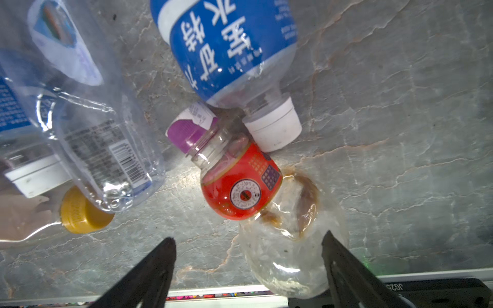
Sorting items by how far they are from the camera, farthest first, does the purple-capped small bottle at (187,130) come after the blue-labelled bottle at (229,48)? No
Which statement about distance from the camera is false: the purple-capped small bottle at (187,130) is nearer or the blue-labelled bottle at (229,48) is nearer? The purple-capped small bottle is nearer
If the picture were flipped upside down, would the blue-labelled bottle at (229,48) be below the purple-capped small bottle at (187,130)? Yes
